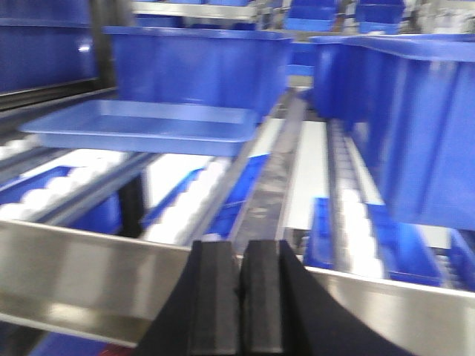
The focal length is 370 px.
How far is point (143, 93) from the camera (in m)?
0.746
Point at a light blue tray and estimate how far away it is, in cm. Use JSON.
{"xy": [142, 126], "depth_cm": 64.9}
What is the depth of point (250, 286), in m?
0.091
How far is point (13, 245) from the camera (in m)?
0.287
